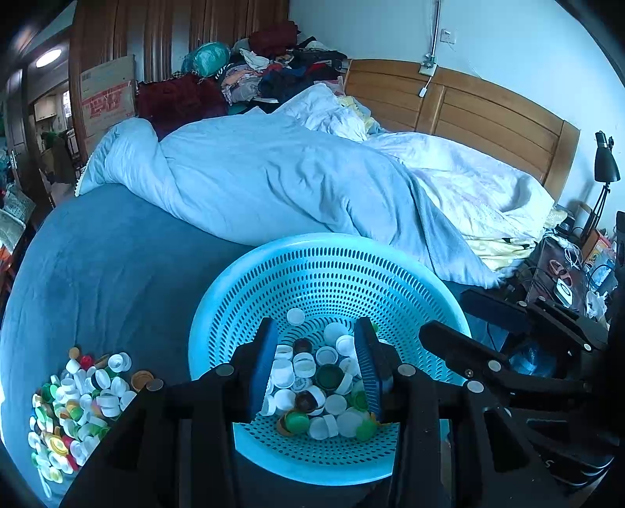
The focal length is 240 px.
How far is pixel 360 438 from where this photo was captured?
0.24m

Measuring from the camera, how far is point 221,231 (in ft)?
1.78

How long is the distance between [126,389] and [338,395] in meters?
0.32

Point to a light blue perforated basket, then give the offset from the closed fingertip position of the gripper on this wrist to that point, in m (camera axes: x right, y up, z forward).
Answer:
[332, 274], offset (0.034, 0.019, 0.294)

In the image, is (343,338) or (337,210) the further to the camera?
(337,210)

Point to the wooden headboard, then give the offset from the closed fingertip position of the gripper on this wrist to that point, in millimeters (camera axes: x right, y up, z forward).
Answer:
(488, 113), offset (784, 710, 563)

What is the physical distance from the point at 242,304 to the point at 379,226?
31.9cm

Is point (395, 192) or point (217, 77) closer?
point (395, 192)

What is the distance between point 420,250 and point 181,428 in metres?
0.50

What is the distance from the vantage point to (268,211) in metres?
0.56

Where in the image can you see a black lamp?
(606, 172)

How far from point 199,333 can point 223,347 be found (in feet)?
0.16

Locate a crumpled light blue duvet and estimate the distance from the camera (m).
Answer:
(274, 184), 0.593 m

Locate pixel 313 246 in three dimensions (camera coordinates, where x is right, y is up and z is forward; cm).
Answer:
(0.1, 3.1, 39.4)

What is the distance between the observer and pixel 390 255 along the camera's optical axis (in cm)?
37.7

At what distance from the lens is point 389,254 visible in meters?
0.38

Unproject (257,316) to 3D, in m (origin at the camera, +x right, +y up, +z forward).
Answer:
(-0.091, -0.083, 0.377)

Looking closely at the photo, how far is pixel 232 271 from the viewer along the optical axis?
0.33 meters

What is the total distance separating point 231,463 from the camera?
0.138 ft

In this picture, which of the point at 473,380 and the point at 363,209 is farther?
the point at 363,209

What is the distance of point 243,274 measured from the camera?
1.114 feet
